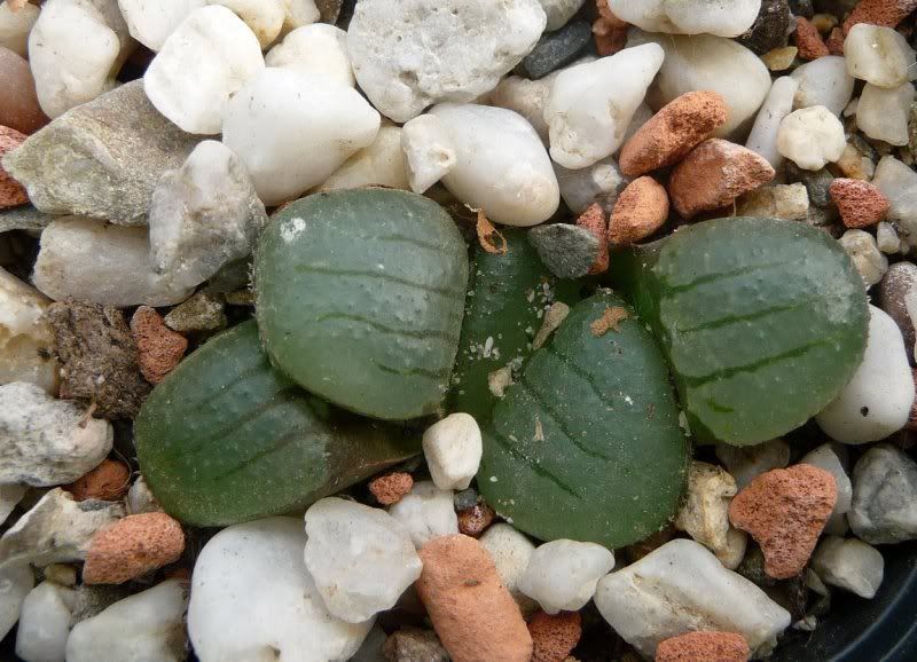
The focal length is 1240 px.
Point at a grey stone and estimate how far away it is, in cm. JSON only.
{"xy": [557, 49], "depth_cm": 9.6}
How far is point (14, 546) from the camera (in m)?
0.087
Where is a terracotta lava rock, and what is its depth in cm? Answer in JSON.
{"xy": [785, 514], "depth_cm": 8.7}
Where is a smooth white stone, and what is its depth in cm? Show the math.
Location: (687, 599)
Edges: (597, 590), (788, 613)
Apparent size = sqrt((788 - 597)**2 + (613 - 590)**2) = 192 px
Real size ~ 1.4 cm
Distance = focal length * real size / apparent size = 1240 * 1.4 / 192 = 9.0 cm
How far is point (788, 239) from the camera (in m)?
0.088
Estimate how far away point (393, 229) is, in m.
0.088
